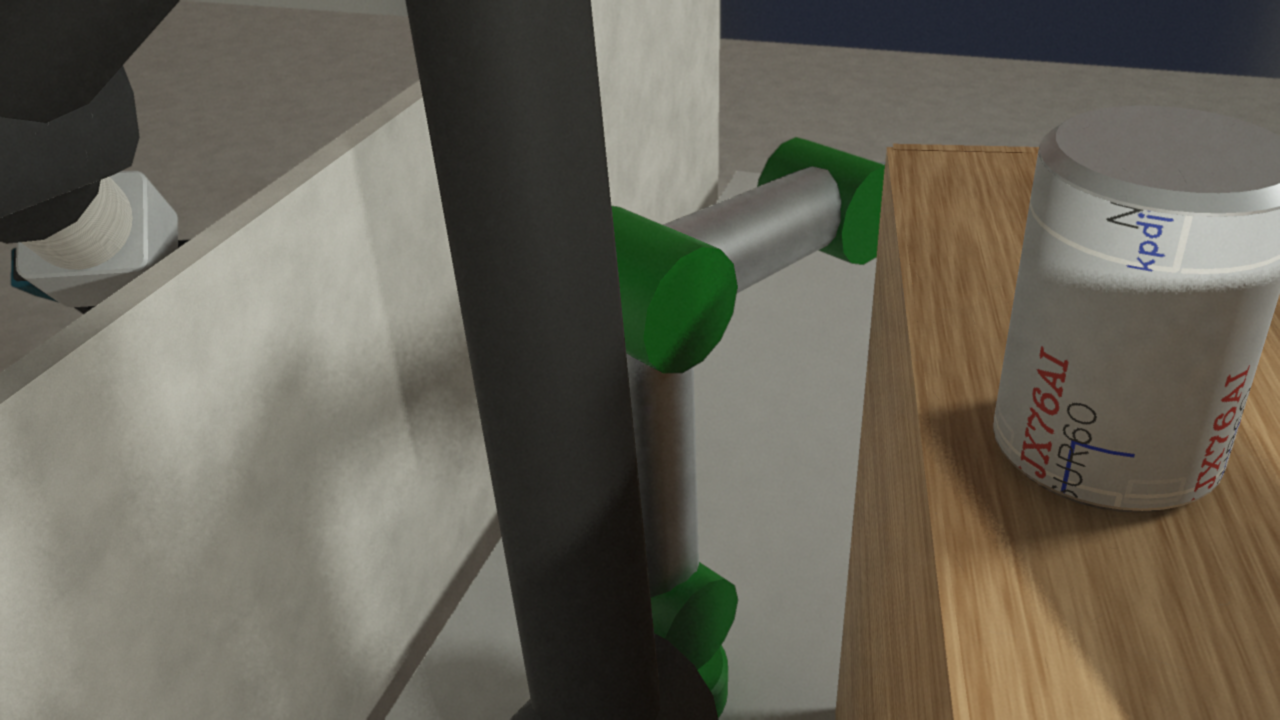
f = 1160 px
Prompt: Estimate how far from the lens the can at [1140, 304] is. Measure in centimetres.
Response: 33

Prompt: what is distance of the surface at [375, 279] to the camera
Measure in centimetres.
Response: 82

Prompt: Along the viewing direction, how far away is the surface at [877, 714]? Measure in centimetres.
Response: 52

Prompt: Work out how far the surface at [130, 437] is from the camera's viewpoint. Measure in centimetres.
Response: 61

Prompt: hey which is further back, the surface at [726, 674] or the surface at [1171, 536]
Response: surface at [726, 674]

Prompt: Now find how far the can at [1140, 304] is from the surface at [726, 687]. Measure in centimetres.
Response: 60

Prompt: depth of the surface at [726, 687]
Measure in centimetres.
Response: 86

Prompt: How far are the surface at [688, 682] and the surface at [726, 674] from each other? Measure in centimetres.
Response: 16

